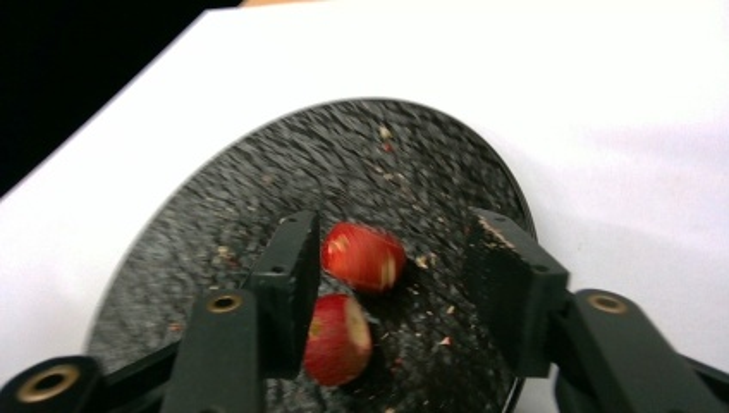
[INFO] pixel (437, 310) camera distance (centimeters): 13.3
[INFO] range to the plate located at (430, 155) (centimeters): 16.9
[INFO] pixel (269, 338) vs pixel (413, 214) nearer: pixel (269, 338)
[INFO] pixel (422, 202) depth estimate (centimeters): 16.0
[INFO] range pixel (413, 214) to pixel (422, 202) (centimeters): 0.6
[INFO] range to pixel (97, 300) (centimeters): 23.6
